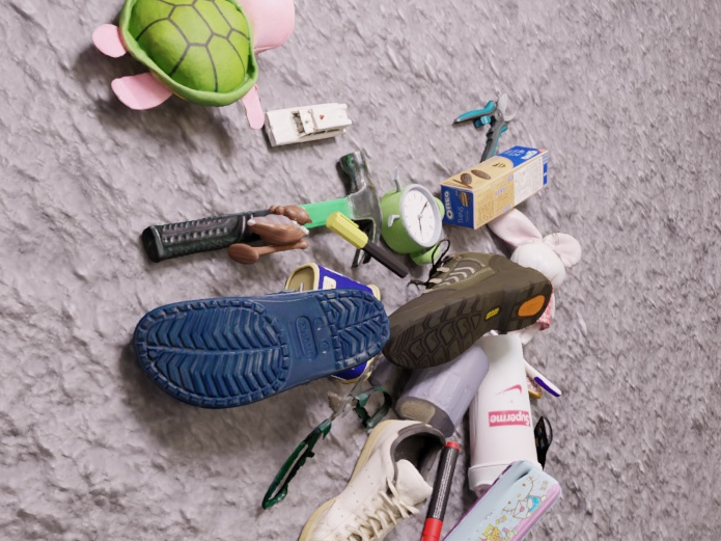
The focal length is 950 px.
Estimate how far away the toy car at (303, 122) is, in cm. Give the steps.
Edge pixels: (266, 130), (350, 118)
Actual size across the line of sight ≈ 9.6 cm
Size in pixels = sqrt((350 - 266)^2 + (130 - 118)^2) = 85 px
Distance = focal length * actual size / size in pixels = 950 * 9.6 / 85 = 107.3 cm
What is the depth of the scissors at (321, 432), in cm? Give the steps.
Edge pixels: (269, 486), (393, 378)
Actual size across the line of sight ≈ 17.7 cm
Size in pixels = sqrt((393 - 269)^2 + (486 - 378)^2) = 164 px
Distance = focal length * actual size / size in pixels = 950 * 17.7 / 164 = 102.5 cm
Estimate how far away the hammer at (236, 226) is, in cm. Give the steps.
Edge pixels: (142, 232), (380, 212)
Actual size across the line of sight ≈ 25.7 cm
Size in pixels = sqrt((380 - 142)^2 + (232 - 212)^2) = 239 px
Distance = focal length * actual size / size in pixels = 950 * 25.7 / 239 = 102.2 cm
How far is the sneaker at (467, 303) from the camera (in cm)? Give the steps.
Edge pixels: (382, 353), (549, 280)
Actual size across the line of sight ≈ 21.6 cm
Size in pixels = sqrt((549 - 382)^2 + (353 - 280)^2) = 182 px
Distance = focal length * actual size / size in pixels = 950 * 21.6 / 182 = 112.7 cm
